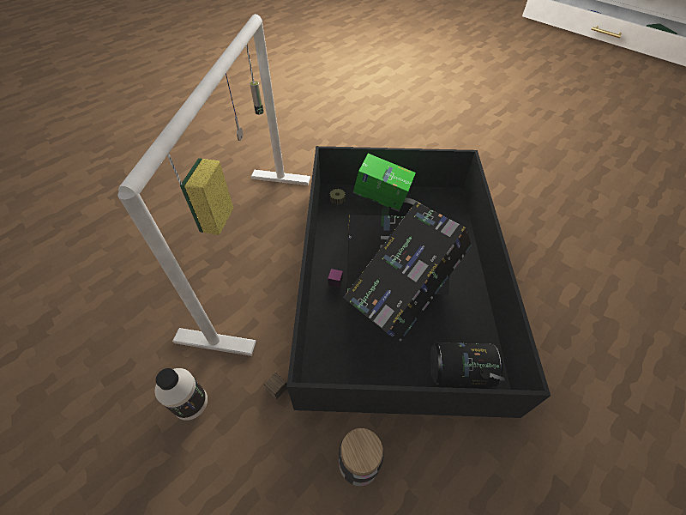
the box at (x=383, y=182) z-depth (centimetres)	85.3
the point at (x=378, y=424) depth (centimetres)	66.4
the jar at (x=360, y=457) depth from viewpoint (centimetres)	54.5
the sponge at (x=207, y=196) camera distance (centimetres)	56.5
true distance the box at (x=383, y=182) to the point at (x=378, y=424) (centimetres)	49.6
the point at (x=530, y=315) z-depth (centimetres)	79.7
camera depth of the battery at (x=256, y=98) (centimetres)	78.6
